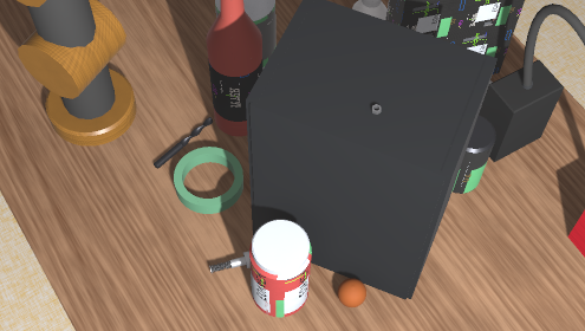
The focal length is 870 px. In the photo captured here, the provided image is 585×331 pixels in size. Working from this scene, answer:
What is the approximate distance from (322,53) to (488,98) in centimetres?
35.7

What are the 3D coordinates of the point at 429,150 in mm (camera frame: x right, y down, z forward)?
(148, -16, 936)

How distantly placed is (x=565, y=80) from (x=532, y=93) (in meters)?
1.057

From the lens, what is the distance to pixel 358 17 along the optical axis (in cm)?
103.2

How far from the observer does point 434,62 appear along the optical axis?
3.279ft

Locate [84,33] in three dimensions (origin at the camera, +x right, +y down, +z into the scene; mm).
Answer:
(-273, -173, 1169)

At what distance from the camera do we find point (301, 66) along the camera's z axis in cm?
99.2

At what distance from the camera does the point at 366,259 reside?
1.154 m

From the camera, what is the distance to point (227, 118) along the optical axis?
1.308 metres

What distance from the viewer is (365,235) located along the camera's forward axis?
110.1 cm

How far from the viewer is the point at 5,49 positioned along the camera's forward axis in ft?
4.668

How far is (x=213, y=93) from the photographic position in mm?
1286

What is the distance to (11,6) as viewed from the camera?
1469mm

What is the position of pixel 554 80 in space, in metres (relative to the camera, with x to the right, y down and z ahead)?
(0.377, -0.122, 1.239)
